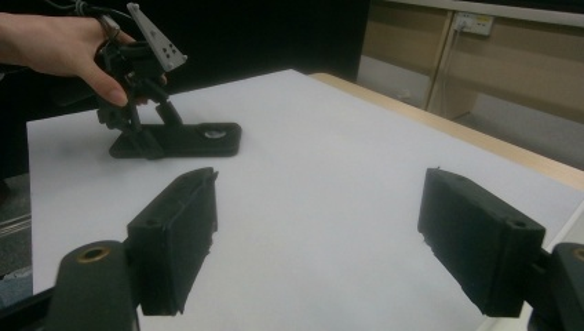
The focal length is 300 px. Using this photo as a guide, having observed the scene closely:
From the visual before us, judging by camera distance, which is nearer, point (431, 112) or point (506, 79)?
point (506, 79)

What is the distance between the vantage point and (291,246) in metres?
0.268

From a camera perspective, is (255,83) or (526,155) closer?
(526,155)

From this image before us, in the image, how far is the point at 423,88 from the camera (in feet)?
7.123

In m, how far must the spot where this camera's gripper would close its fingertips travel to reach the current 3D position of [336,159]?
0.284

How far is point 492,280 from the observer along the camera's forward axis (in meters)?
0.070

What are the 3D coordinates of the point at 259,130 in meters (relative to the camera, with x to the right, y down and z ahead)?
(-0.048, -0.053, 0.451)

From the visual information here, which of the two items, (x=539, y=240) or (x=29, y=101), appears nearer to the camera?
(x=539, y=240)

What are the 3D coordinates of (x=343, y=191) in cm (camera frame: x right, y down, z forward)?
(5.8, 2.8, 33.7)

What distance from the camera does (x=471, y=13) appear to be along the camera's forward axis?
1400 mm

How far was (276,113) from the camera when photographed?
500 millimetres

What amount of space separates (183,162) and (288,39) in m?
0.977

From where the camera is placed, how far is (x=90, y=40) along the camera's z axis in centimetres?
32.7

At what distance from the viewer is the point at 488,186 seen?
34.7cm

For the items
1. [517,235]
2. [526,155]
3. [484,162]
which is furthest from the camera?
[526,155]

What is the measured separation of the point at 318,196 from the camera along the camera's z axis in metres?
0.327

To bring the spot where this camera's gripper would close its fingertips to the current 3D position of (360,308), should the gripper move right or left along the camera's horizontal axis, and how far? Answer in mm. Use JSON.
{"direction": "right", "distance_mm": 41}

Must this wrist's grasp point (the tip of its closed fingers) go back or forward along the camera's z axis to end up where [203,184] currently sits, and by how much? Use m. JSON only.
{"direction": "back", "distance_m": 0.028}

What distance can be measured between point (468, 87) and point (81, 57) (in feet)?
5.589

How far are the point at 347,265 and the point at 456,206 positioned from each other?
184 mm

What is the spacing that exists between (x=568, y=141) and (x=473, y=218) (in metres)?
2.322

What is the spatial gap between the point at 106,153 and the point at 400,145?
39.8 centimetres

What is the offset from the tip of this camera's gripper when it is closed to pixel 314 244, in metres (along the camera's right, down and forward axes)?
(0.012, 0.065, 0.158)

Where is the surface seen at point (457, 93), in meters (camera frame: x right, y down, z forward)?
(1.003, -0.439, 1.798)

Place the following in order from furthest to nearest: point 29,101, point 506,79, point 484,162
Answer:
point 506,79, point 29,101, point 484,162

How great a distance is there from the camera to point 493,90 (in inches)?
57.52

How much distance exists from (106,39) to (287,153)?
25.0 centimetres
